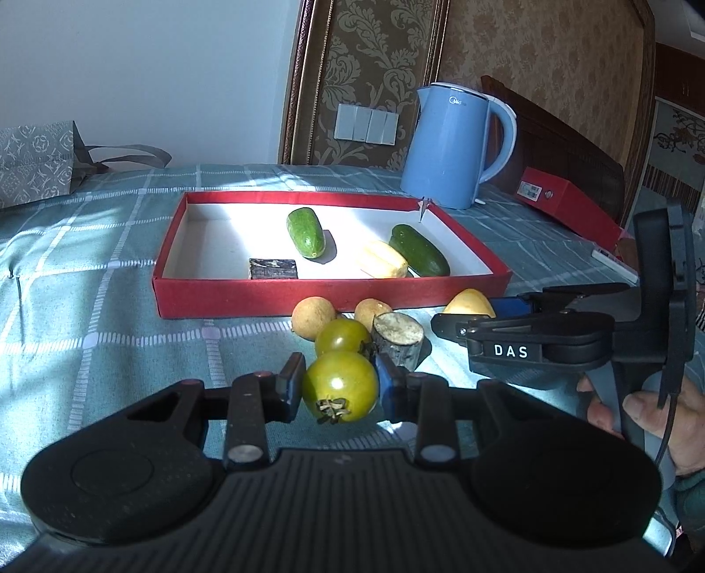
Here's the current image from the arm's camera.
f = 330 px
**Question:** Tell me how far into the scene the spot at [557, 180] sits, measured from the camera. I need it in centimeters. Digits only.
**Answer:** 62.5

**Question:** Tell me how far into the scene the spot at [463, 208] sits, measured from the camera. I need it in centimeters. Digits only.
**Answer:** 59.2

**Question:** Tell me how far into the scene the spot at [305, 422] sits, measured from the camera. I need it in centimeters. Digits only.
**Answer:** 16.3

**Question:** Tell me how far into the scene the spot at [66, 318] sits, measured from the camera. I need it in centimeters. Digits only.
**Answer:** 17.9

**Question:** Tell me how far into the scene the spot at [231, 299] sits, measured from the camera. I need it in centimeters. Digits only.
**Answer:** 21.1

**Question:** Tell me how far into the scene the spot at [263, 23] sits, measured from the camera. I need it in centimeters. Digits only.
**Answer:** 55.7

